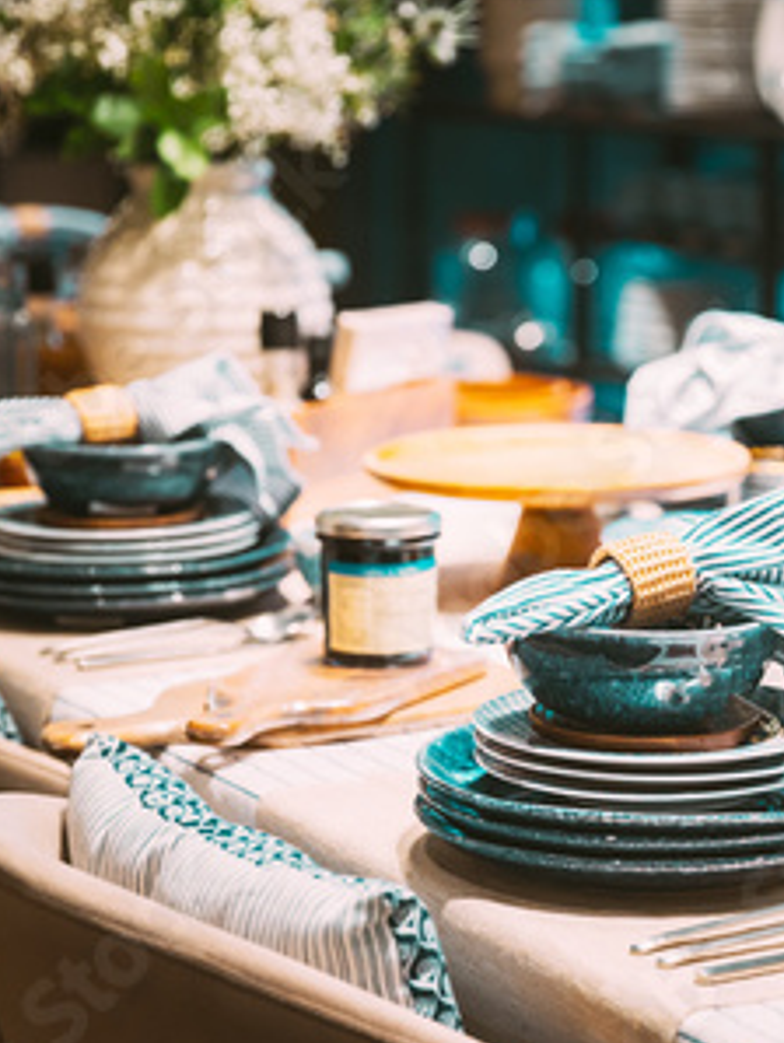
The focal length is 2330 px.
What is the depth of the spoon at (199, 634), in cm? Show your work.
Edges: (53, 654), (313, 624)
Real span across the view: about 22.0 cm
Apparent span = sqrt((313 - 53)^2 + (654 - 624)^2) = 262 px
Distance = focal length * real span / apparent span = 2330 * 22.0 / 262 = 195.6 cm
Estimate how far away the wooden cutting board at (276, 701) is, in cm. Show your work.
Edges: (44, 729), (514, 683)
Real span across the view: about 35.5 cm
Apparent span = sqrt((514 - 44)^2 + (729 - 683)^2) = 472 px
Distance = focal length * real span / apparent span = 2330 * 35.5 / 472 = 175.2 cm
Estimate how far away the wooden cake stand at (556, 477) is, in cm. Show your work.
Edges: (366, 470), (747, 470)
Real span across the view: about 33.7 cm
Apparent span = 747 - 366 = 381 px
Distance = focal length * real span / apparent span = 2330 * 33.7 / 381 = 206.1 cm
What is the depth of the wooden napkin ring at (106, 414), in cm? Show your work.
Edges: (65, 400), (135, 400)
Real span across the view: about 6.3 cm
Apparent span = 135 - 65 = 70 px
Distance = focal length * real span / apparent span = 2330 * 6.3 / 70 = 209.7 cm
